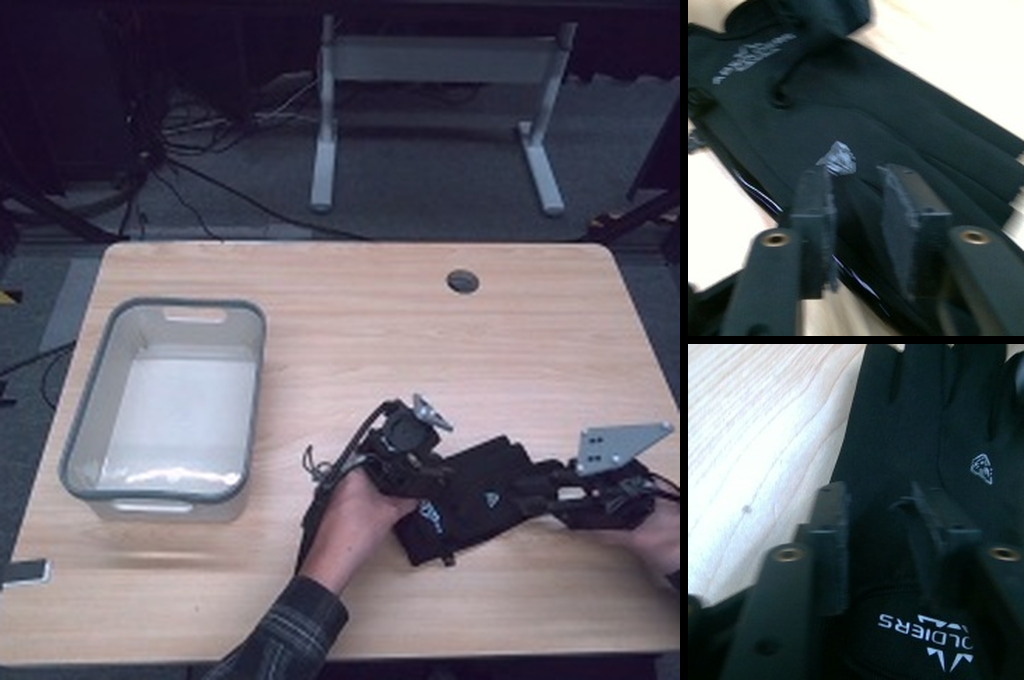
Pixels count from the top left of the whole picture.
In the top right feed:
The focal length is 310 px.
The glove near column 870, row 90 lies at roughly 17.2 cm from the camera.
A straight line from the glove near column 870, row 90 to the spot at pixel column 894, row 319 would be 11.8 cm long.
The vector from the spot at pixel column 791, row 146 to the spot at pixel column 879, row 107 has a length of 5.3 cm.
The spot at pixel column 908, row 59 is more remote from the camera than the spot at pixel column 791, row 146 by 5.2 cm.
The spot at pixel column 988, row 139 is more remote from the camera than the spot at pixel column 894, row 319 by 5.7 cm.
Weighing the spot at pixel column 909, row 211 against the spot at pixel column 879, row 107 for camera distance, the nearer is the spot at pixel column 909, row 211.
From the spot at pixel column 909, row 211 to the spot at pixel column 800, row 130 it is 9.3 cm.
